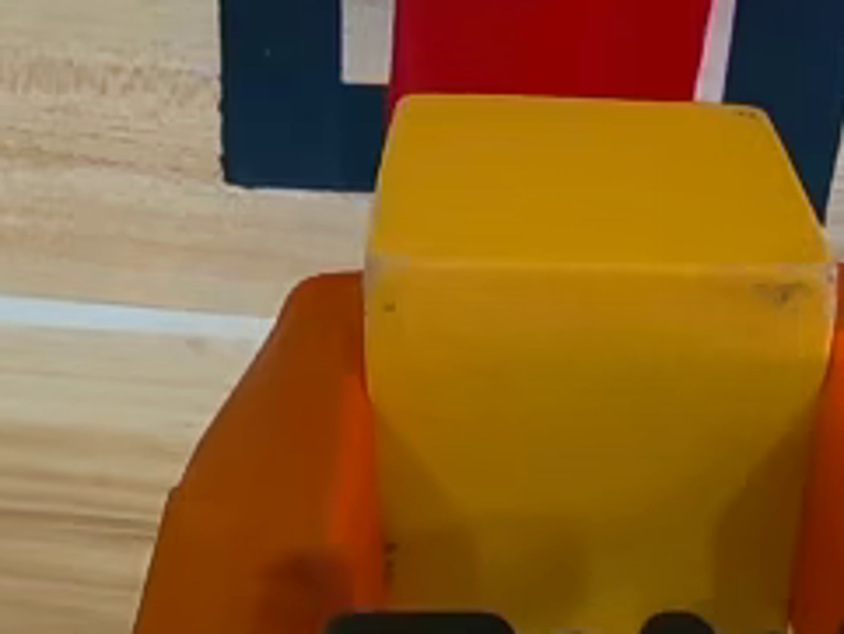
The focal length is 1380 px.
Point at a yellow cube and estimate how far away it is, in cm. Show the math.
Pixel: (597, 274)
Edges: (369, 364), (821, 380)
Size in pixels = √((821 - 369)² + (380 - 364)²) = 452 px
Physical size ≈ 4.0 cm
Depth = focal length · physical size / size in pixels = 1380 · 4.0 / 452 = 12.2 cm
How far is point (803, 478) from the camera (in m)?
0.127
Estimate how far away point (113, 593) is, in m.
0.285
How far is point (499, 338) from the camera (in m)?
0.120
